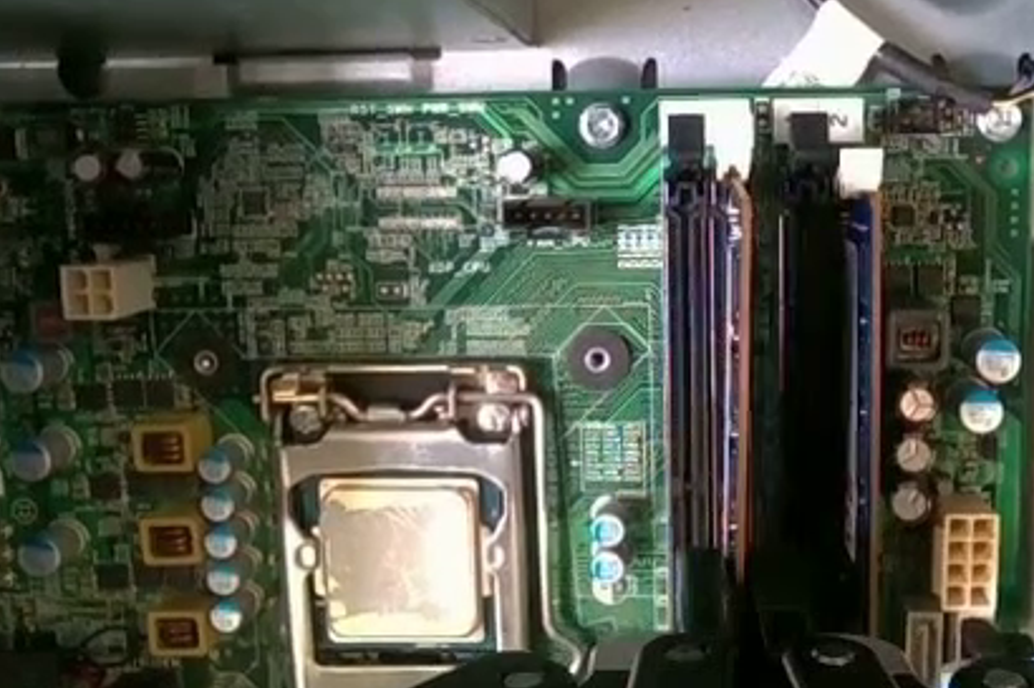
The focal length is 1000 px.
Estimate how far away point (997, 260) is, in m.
0.18
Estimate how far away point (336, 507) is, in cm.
18.7
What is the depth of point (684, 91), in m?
0.18
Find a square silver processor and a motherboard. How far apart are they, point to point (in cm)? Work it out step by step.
Square silver processor: pixel (397, 540), depth ≈ 18.8 cm
Motherboard: pixel (268, 409), depth ≈ 18.7 cm
Gap in the image plane ≈ 3.5 cm
Depth gap = 18.8 - 18.7 = 0.1 cm
Distance = sqrt(gap in the image plane^2 + depth gap^2) = sqrt(3.5^2 + 0.1^2) = 3.5 cm
